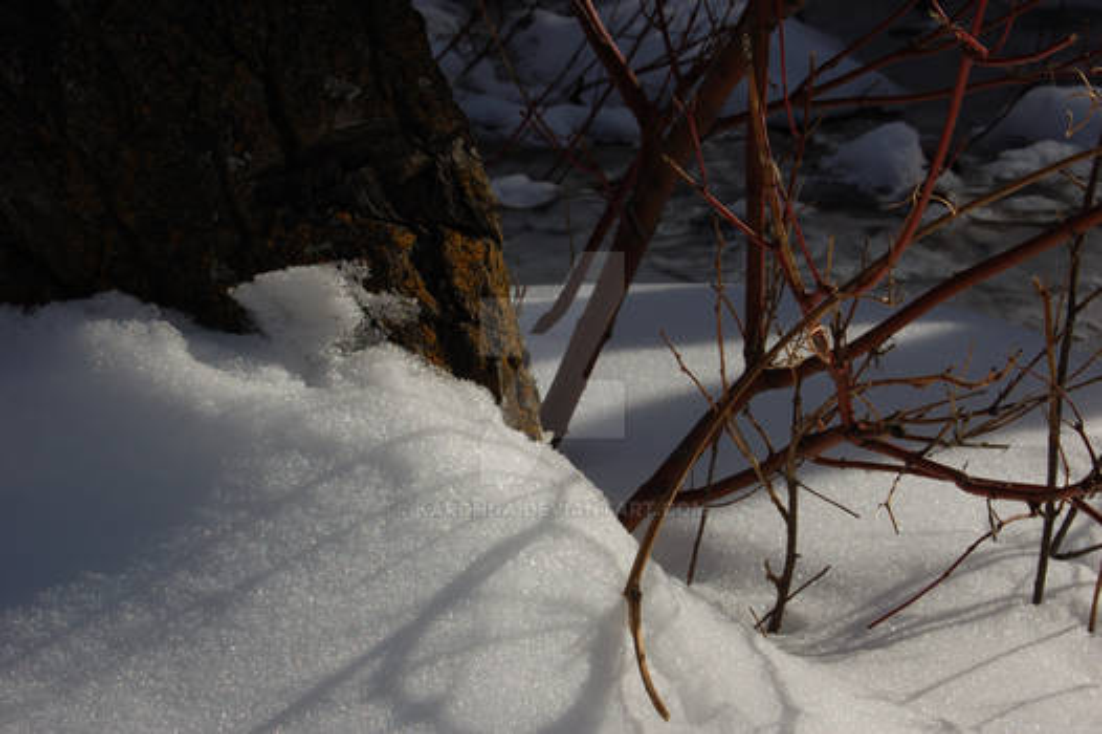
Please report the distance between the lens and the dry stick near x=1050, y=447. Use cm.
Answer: 165.8
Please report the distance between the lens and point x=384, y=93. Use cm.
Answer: 158.9
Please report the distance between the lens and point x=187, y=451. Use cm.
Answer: 146.9
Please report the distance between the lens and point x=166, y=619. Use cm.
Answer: 139.3
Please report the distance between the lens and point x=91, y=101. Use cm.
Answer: 151.1
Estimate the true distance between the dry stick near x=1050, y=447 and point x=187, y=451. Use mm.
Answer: 1005
